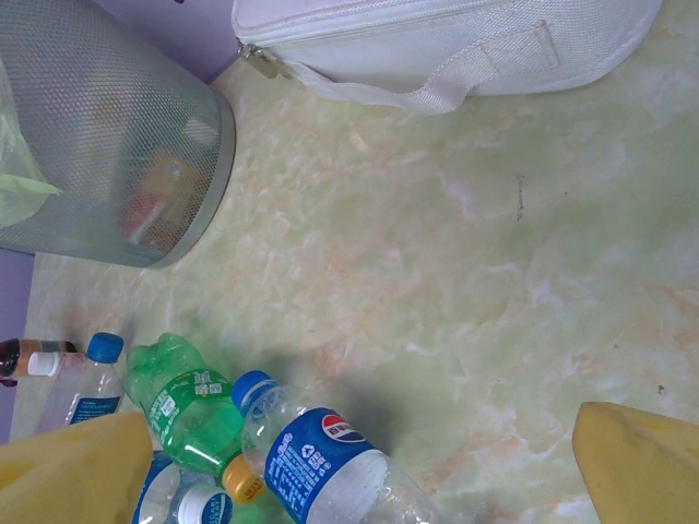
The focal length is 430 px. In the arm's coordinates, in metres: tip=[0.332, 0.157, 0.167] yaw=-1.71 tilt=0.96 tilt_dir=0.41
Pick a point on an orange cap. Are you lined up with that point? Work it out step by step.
Orange cap: pixel (244, 486)
Where the gripper would land if lowered straight down: (547, 417)
Offset right in the image ≈ -0.172 m
Offset up in the image ≈ -0.037 m
Image right, in the arm's axes = (cos(yaw), sin(yaw)) = (cos(-1.71), sin(-1.71)) = (-0.139, -0.990)
Image up, in the arm's axes = (-sin(yaw), cos(yaw)) = (0.990, -0.139)
Move = offset right · image right + offset up · image up = -0.172 · (-0.139, -0.990) + (-0.037) · (0.990, -0.139) = (-0.013, 0.175) m
Goal = tip + move = (0.332, 0.157) + (-0.013, 0.175) = (0.319, 0.332) m
Length of the move = √((-0.013)² + 0.175²) = 0.175 m
Lined up (within 0.02 m)? 0.175 ≥ 0.02, so no
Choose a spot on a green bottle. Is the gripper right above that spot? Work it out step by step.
Green bottle: pixel (182, 397)
Where the gripper would land if lowered straight down: (547, 417)
Offset right in the image ≈ -0.220 m
Offset up in the image ≈ 0.017 m
Image right, in the arm's axes = (cos(yaw), sin(yaw)) = (cos(-1.71), sin(-1.71)) = (-0.139, -0.990)
Image up, in the arm's axes = (-sin(yaw), cos(yaw)) = (0.990, -0.139)
Move = offset right · image right + offset up · image up = -0.220 · (-0.139, -0.990) + 0.017 · (0.990, -0.139) = (0.047, 0.215) m
Goal = tip + move = (0.332, 0.157) + (0.047, 0.215) = (0.379, 0.372) m
Length of the move = √(0.047² + 0.215²) = 0.220 m
Lined up (within 0.02 m)? 0.220 ≥ 0.02, so no
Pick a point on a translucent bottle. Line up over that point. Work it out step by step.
Translucent bottle: pixel (89, 392)
Where the gripper would land if lowered straight down: (547, 417)
Offset right in the image ≈ -0.410 m
Offset up in the image ≈ 0.027 m
Image right, in the arm's axes = (cos(yaw), sin(yaw)) = (cos(-1.71), sin(-1.71)) = (-0.139, -0.990)
Image up, in the arm's axes = (-sin(yaw), cos(yaw)) = (0.990, -0.139)
Move = offset right · image right + offset up · image up = -0.410 · (-0.139, -0.990) + 0.027 · (0.990, -0.139) = (0.084, 0.402) m
Goal = tip + move = (0.332, 0.157) + (0.084, 0.402) = (0.416, 0.559) m
Length of the move = √(0.084² + 0.402²) = 0.411 m
Lined up to begin with (within 0.02 m)? 0.411 ≥ 0.02, so no
